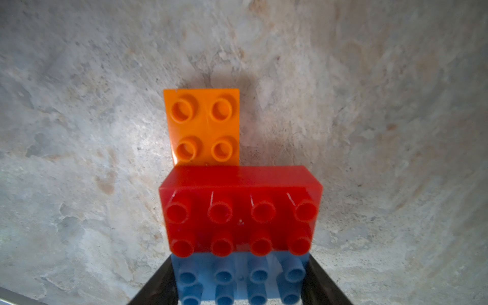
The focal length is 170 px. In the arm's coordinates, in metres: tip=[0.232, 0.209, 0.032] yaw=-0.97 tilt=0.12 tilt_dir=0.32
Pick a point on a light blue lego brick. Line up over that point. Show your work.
Light blue lego brick: at (199, 280)
Where the gripper would land: (238, 258)
Error right in the image ≈ -0.019 m
Error up in the image ≈ 0.006 m (measured in the arm's xy plane; from this camera angle, the point appears below the landing spot)
Image right, in the arm's axes = (cos(yaw), sin(yaw)) = (cos(-0.97), sin(-0.97)) = (0.565, -0.825)
Image up, in the arm's axes = (-sin(yaw), cos(yaw)) = (0.825, 0.565)
Move = error right × image right + error up × image up = -0.019 × (0.565, -0.825) + 0.006 × (0.825, 0.565) = (-0.006, 0.019) m
Goal = tip + move = (0.232, 0.209) + (-0.006, 0.019) = (0.226, 0.228) m
Length of the move = √((-0.006)² + 0.019²) = 0.01992 m
Lined up to begin with (within 0.02 m)? 0.01992 < 0.02, so yes
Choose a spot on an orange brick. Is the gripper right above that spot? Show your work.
Orange brick: at (202, 111)
Where the gripper would land: (238, 258)
Error right in the image ≈ -0.015 m
Error up in the image ≈ 0.073 m
Image right, in the arm's axes = (cos(yaw), sin(yaw)) = (cos(-0.97), sin(-0.97)) = (0.565, -0.825)
Image up, in the arm's axes = (-sin(yaw), cos(yaw)) = (0.825, 0.565)
Move = error right × image right + error up × image up = -0.015 × (0.565, -0.825) + 0.073 × (0.825, 0.565) = (0.052, 0.054) m
Goal = tip + move = (0.232, 0.209) + (0.052, 0.054) = (0.284, 0.263) m
Length of the move = √(0.052² + 0.054²) = 0.075 m
Lined up (within 0.02 m)? 0.075 ≥ 0.02, so no
